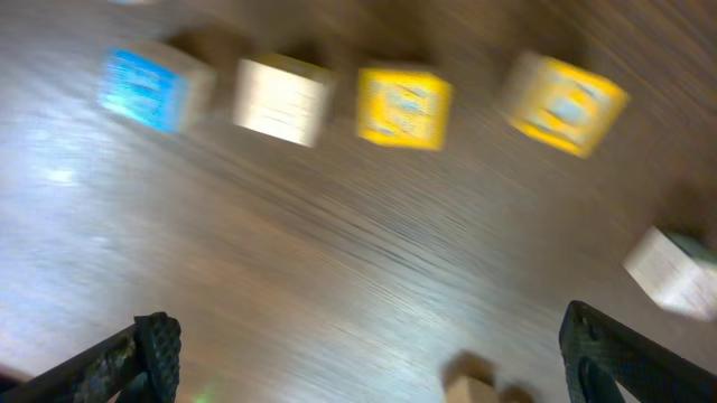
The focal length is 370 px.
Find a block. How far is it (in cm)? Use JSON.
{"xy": [158, 83], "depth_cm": 16.1}
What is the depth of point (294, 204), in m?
0.221
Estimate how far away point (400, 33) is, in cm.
17.0
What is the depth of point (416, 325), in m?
0.259
